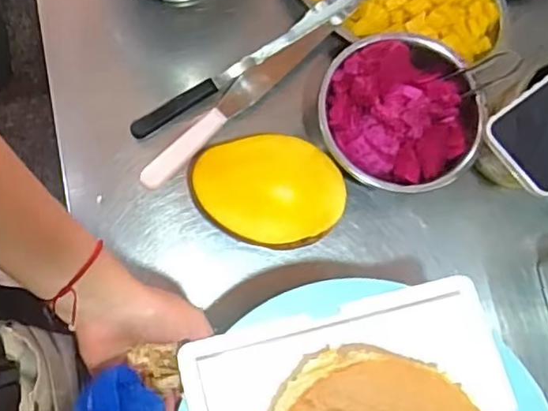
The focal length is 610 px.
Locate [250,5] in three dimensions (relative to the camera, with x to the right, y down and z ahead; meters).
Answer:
(-0.027, -0.226, 0.677)

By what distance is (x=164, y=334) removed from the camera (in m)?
0.462

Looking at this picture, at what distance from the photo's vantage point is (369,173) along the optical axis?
59.4 cm

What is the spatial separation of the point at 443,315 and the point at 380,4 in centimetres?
32.6

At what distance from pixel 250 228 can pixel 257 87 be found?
0.164 m

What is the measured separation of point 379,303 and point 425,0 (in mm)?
338

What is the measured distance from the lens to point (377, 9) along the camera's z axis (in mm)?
644

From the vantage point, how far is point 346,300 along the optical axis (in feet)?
1.639

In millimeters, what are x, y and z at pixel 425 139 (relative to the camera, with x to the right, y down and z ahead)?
(139, -64, 598)

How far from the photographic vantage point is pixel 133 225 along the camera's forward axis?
0.619 meters

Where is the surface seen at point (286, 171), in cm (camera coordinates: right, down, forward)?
(1.0, -3.3, 58.6)

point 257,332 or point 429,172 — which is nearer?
point 257,332

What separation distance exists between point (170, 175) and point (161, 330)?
0.211m

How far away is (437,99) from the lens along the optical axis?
599 millimetres

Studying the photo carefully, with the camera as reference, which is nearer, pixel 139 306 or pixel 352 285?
pixel 139 306

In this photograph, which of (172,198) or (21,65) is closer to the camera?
(172,198)

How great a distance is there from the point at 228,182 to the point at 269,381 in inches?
7.47

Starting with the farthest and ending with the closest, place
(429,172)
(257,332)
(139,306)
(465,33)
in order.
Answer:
(465,33) → (429,172) → (257,332) → (139,306)

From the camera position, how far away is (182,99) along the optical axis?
2.078 ft

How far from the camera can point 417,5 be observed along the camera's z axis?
2.130ft

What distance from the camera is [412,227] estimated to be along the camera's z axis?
0.691 m

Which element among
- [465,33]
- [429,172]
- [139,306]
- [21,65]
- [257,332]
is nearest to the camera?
[139,306]

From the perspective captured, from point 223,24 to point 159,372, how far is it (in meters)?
0.389
